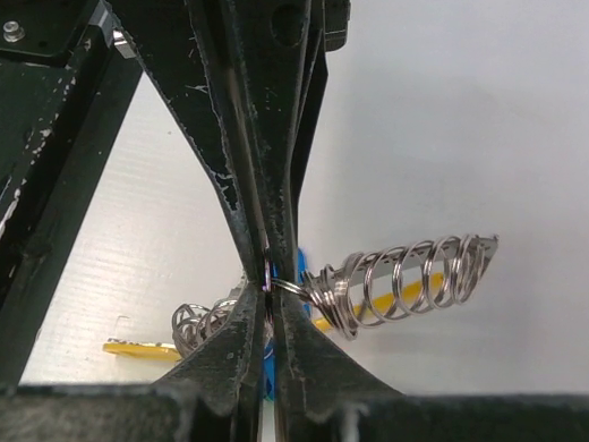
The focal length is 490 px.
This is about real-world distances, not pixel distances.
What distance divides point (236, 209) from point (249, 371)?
61mm

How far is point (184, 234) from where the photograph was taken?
0.273 m

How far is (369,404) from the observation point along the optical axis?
0.109ft

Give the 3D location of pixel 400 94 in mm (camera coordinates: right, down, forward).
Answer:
(70, -84, 330)

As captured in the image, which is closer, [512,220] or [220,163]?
[220,163]

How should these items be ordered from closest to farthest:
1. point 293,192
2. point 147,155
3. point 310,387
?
point 310,387 → point 293,192 → point 147,155

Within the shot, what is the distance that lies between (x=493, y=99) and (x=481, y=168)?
0.192ft

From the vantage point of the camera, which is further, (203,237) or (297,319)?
(203,237)

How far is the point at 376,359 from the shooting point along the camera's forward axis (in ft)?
0.812

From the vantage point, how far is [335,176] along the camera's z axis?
29.7 cm

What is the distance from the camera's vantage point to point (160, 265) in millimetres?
263

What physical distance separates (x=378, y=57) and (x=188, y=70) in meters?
0.258

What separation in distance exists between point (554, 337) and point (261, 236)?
0.646ft

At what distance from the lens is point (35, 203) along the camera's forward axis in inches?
11.21

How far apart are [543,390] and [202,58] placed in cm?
23.3

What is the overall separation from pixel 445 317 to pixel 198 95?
0.194m

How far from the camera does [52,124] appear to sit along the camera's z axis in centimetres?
29.9

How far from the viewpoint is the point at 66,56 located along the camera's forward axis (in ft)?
1.053

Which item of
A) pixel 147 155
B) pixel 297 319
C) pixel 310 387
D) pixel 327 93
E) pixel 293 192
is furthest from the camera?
pixel 327 93

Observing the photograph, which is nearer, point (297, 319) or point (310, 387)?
point (310, 387)

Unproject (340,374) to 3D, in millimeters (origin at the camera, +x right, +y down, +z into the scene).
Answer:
(8, 26, 81)

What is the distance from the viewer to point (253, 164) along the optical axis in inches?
5.10

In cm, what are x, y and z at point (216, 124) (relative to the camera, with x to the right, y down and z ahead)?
(-2.0, -2.4, 12.3)
